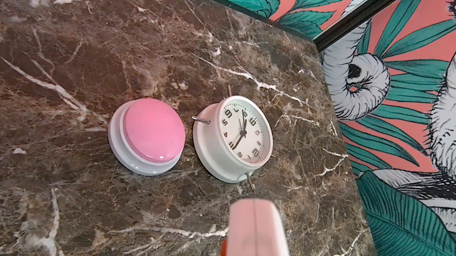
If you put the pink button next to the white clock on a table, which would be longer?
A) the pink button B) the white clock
B) the white clock
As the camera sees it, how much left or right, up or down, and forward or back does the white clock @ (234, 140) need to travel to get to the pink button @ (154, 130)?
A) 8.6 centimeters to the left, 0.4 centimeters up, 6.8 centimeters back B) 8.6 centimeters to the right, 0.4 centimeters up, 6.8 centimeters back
A) 8.6 centimeters to the left, 0.4 centimeters up, 6.8 centimeters back
